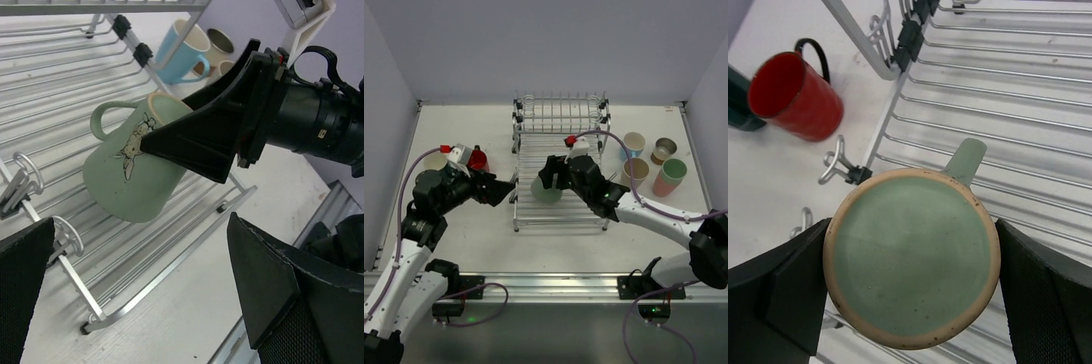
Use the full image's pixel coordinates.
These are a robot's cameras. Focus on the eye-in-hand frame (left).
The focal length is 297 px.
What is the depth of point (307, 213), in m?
0.657
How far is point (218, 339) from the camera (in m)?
0.414
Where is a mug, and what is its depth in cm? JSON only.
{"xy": [132, 171], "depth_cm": 27.9}
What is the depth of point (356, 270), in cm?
47.5
